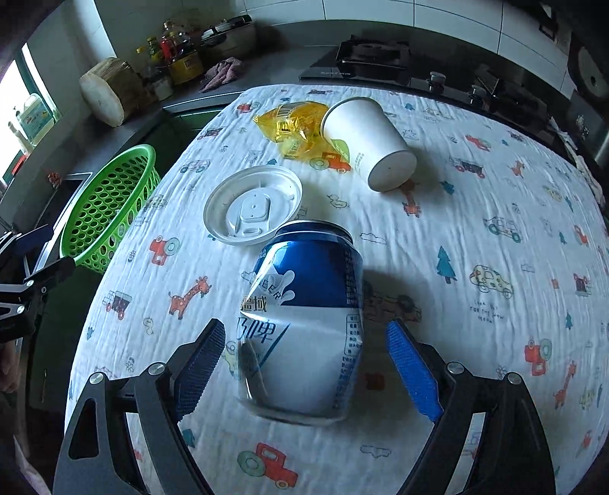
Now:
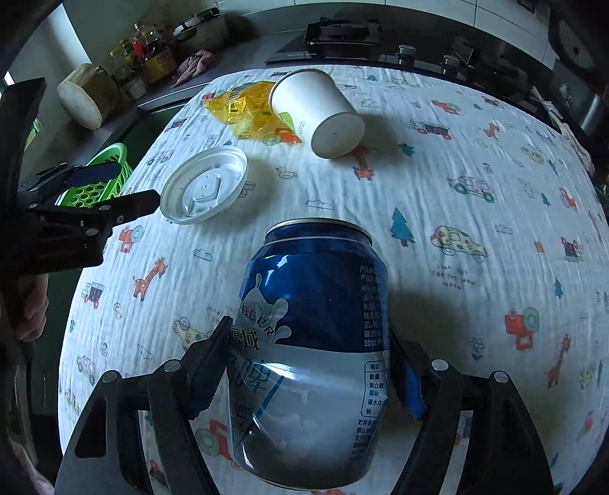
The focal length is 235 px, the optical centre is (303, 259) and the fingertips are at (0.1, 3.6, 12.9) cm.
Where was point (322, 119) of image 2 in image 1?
[383, 155]
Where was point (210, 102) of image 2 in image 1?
[260, 118]
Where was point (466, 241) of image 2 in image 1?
[497, 279]
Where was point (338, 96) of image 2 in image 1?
[393, 131]
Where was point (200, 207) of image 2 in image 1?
[248, 227]
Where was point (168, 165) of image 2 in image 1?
[205, 176]
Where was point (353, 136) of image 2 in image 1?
[405, 172]
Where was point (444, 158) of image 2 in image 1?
[479, 197]
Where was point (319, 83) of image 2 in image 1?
[374, 114]
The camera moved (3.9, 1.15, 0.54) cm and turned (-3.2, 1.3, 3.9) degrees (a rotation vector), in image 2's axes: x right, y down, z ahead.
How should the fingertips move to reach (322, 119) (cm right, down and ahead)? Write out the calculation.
Same point in image 1: (383, 155)
Lens distortion: too large to triangulate
Depth ≈ 15.9 cm
Right of the camera ≈ 1.5 cm
Down from the camera ≈ -10.8 cm
From the fingertips = (right, down, depth) − fingertips = (1.5, -10.8, 15.9) − (0.1, 3.6, 12.9) = (1.4, -14.4, 3.0) cm
If I closed now, would that point be between the fingertips? no
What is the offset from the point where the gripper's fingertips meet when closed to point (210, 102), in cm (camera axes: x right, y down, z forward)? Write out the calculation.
Same point in image 1: (260, 118)
Lens distortion: too large to triangulate
Depth ≈ 19.7 cm
Right of the camera ≈ -10.0 cm
Down from the camera ≈ -16.8 cm
From the fingertips = (right, down, depth) − fingertips = (-10.0, -16.8, 19.7) − (0.1, 3.6, 12.9) = (-10.1, -20.4, 6.8) cm
If I closed now, would that point be between the fingertips? no
